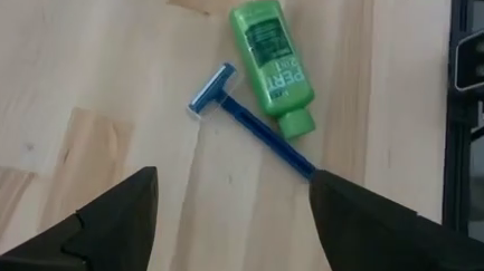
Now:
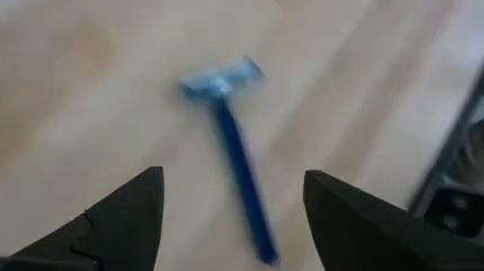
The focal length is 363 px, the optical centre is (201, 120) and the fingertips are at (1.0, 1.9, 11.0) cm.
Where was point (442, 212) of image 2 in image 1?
[474, 65]
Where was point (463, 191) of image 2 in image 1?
[479, 34]
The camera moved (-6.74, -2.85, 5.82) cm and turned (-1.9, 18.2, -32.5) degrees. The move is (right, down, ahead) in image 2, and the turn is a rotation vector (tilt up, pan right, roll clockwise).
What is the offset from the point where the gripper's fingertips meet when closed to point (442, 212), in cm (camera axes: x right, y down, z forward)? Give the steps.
Same point in image 1: (474, 65)
Lens distortion: small
Corrected for the turn = (474, 65) rotated by (1.9, -18.2, 32.5) degrees = (321, 165)
Shift in x = 321 - 442 = -121 px
Pixels from centre = 321 - 201 = 120 px
Depth = (focal length * move right - pixels from centre * move ahead) / shift = (363 * (-6.74) - 120 * 5.82) / (-121) = (-2446.62 - 698.4) / (-121) = -3145.02 / (-121) = 26.0 cm
Right of the camera ≈ 17.4 cm
Down from the camera ≈ 6.7 cm
From the fingertips = (right, down, depth) - fingertips = (17.4, 6.7, 26.0) - (1.0, 1.9, 11.0) = (16.4, 4.8, 15.0) cm
Is that point where the fingertips would close? no
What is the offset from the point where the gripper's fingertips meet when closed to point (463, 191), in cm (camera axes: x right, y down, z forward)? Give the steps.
Same point in image 1: (479, 34)
Lens distortion: small
Corrected for the turn = (479, 34) rotated by (1.9, -18.2, 32.5) degrees = (337, 145)
Shift in x = 337 - 463 = -126 px
Pixels from centre = 337 - 201 = 136 px
Depth = (focal length * move right - pixels from centre * move ahead) / shift = (363 * (-6.74) - 136 * 5.82) / (-126) = (-2446.62 - 791.52) / (-126) = -3238.14 / (-126) = 25.7 cm
Right of the camera ≈ 18.7 cm
Down from the camera ≈ 5.1 cm
From the fingertips = (right, down, depth) - fingertips = (18.7, 5.1, 25.7) - (1.0, 1.9, 11.0) = (17.7, 3.2, 14.7) cm
Is that point where the fingertips would close? no
